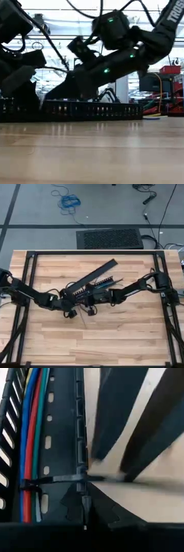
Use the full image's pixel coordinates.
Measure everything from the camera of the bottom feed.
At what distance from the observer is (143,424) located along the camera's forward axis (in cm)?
9.0

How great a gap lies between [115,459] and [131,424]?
0.042 metres

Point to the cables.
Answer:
(31, 429)

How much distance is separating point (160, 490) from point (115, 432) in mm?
78

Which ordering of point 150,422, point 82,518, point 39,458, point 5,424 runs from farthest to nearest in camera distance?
point 39,458 → point 5,424 → point 150,422 → point 82,518

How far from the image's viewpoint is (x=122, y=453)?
15.1 cm

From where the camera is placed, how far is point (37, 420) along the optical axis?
0.138 metres

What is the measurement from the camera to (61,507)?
0.069 meters

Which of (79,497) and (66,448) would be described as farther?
(66,448)

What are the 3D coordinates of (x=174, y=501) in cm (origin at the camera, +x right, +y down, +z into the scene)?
(6.3, 3.2, 13.9)

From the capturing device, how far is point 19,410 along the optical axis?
135 mm

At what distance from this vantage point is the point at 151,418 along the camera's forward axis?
84mm

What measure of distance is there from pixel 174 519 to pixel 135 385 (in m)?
0.106

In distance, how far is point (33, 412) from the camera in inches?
5.46

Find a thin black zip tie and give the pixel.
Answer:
(51, 479)

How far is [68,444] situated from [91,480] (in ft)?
0.116

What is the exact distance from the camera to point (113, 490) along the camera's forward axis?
5.31 inches

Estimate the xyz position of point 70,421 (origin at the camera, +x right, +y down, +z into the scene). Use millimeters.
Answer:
(-19, -34, 146)

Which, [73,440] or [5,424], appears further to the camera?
[73,440]
